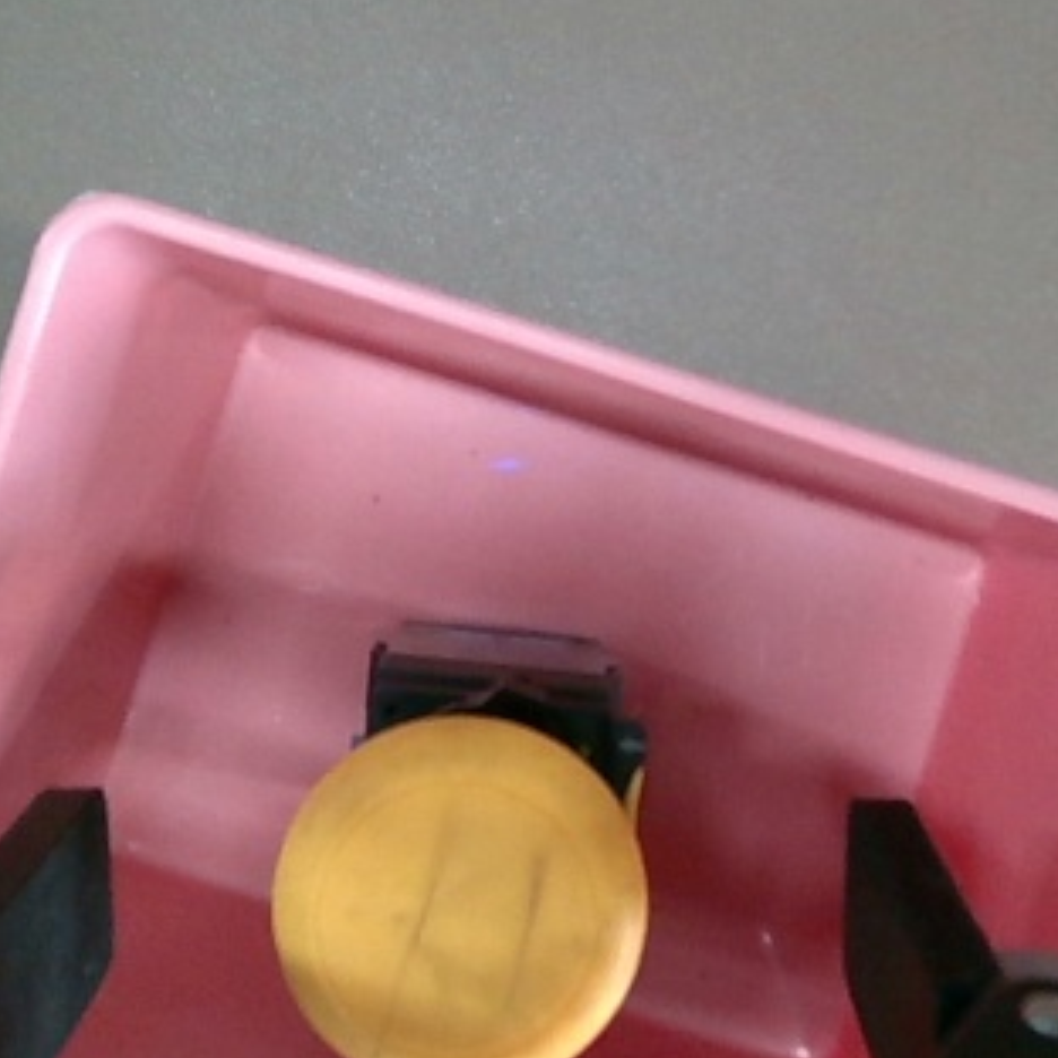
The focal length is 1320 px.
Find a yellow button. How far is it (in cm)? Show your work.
Pixel: (459, 876)
Endpoints: (272, 905), (645, 905)
Span in the image = 645 - 272 = 373 px
Real span ~ 3.8 cm
Distance from the camera = focal length * real span / span in the image = 1320 * 3.8 / 373 = 13.4 cm
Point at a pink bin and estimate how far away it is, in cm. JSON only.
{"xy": [256, 452], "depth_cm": 21.3}
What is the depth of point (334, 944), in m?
0.131
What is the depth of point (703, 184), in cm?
21.7
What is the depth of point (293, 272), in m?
0.147
